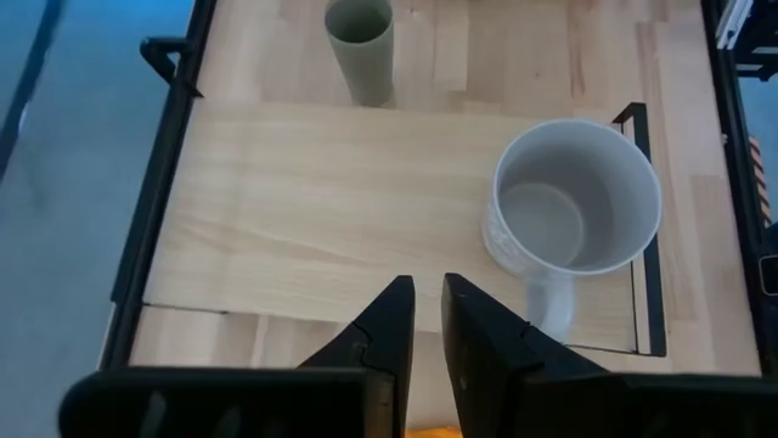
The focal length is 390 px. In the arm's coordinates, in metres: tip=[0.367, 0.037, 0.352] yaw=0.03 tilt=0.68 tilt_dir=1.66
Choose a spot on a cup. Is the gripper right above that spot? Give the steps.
Cup: pixel (358, 18)
Spot straight below the gripper: (419, 340)
Offset right in the picture: about -0.062 m
Offset up in the picture: about 0.351 m
Picture right, in the arm's axes = (cos(yaw), sin(yaw)) = (cos(0.03), sin(0.03)) = (1.000, 0.030)
Picture up, in the arm's axes = (-sin(yaw), cos(yaw)) = (-0.030, 1.000)
Move = offset right * picture right + offset up * picture up = -0.062 * (1.000, 0.030) + 0.351 * (-0.030, 1.000) = (-0.073, 0.349) m
Target = tip + move = (0.367, 0.037) + (-0.073, 0.349) = (0.294, 0.386) m
Distance to move = sqrt((-0.073)^2 + 0.349^2) = 0.357 m
Lined up (within 0.02 m)? 0.357 >= 0.02, so no
